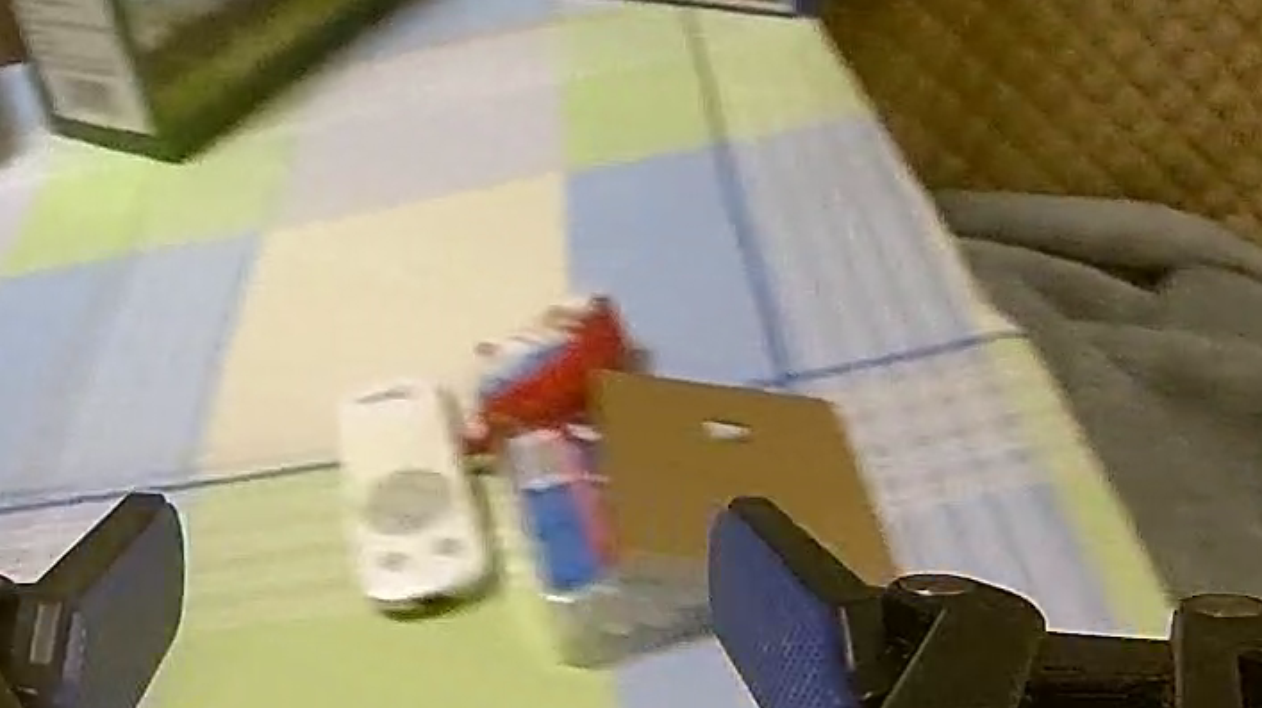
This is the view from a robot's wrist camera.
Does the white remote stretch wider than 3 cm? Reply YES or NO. YES
